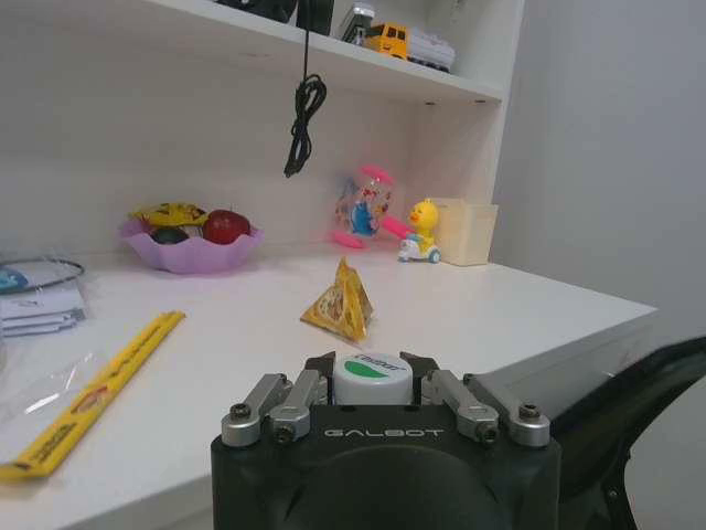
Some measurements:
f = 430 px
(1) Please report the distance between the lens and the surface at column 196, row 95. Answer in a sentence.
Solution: The camera is separated from the surface at column 196, row 95 by 0.732 m.
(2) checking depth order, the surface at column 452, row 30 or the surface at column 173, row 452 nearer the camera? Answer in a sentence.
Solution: Measured from the camera, the closer of the surface at column 452, row 30 and the surface at column 173, row 452 is the surface at column 173, row 452.
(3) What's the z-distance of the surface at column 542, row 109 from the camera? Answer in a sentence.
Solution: The camera is separated from the surface at column 542, row 109 by 1.110 m.
